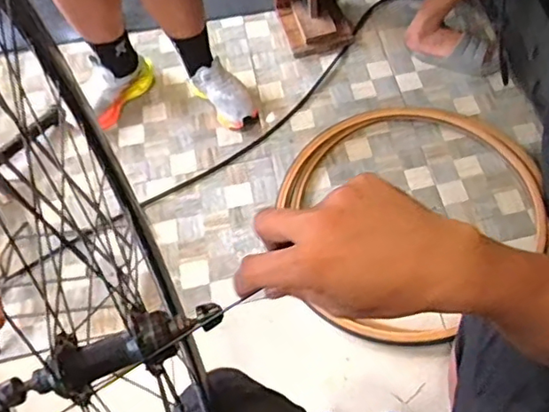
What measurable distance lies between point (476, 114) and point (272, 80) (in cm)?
58.7

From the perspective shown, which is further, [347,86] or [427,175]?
[347,86]

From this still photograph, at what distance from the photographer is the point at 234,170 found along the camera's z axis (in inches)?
59.91

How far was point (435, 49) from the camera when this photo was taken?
156.8cm

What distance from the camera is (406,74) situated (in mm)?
1591

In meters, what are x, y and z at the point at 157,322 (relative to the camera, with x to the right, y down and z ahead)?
(-0.077, 0.079, 0.399)

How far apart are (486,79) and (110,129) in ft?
3.43

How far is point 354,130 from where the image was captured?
4.791 feet

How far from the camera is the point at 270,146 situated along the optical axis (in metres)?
1.54

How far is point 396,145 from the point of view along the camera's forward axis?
148.4 centimetres

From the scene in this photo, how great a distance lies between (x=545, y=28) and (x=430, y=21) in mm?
340

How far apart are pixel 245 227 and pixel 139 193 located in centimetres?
30.2

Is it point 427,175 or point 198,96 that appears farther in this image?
point 198,96

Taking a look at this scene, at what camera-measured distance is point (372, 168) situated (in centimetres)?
147.8

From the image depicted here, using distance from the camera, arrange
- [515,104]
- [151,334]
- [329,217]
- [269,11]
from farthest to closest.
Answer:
1. [269,11]
2. [515,104]
3. [151,334]
4. [329,217]

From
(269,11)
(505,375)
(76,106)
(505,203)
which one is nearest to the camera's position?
(76,106)

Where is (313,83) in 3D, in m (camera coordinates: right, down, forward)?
(0.115, -0.352, 1.620)

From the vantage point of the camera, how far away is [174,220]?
1.44 m

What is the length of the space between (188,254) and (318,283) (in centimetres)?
108.3

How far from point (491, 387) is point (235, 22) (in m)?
1.41

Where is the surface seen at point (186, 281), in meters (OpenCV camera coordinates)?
(-0.197, 0.176, 1.359)

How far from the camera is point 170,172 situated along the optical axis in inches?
59.92

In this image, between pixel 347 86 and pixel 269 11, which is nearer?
pixel 347 86
